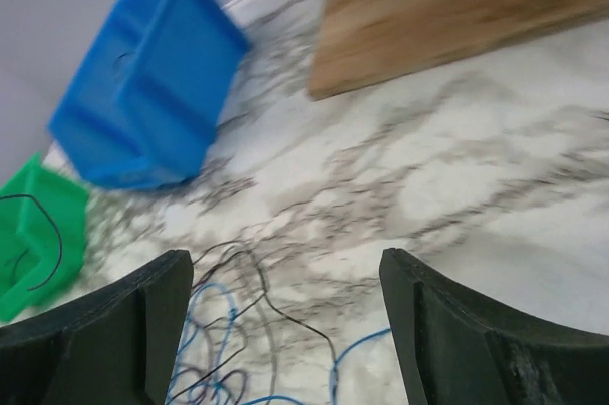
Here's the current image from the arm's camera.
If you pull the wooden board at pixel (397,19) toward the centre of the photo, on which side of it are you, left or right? left
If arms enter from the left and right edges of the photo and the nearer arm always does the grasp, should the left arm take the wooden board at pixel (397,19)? no
